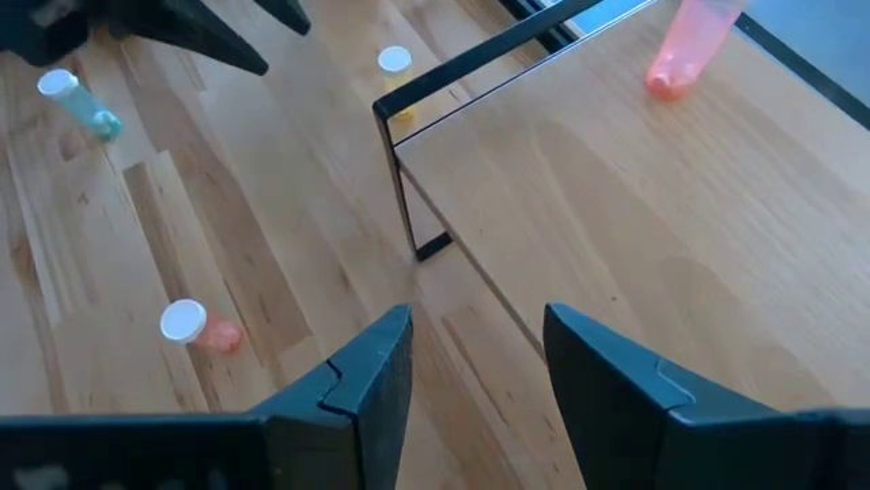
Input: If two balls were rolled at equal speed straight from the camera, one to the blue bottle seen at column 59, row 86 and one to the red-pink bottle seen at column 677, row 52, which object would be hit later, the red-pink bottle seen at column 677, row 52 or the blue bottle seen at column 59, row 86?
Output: the blue bottle
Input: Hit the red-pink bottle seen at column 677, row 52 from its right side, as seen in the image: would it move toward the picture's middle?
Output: yes
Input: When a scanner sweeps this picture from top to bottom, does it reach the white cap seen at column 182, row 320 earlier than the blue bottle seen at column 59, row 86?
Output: no
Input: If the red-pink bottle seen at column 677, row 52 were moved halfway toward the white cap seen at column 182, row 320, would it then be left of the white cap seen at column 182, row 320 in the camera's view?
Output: no
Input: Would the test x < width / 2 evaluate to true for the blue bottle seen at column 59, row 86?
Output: yes
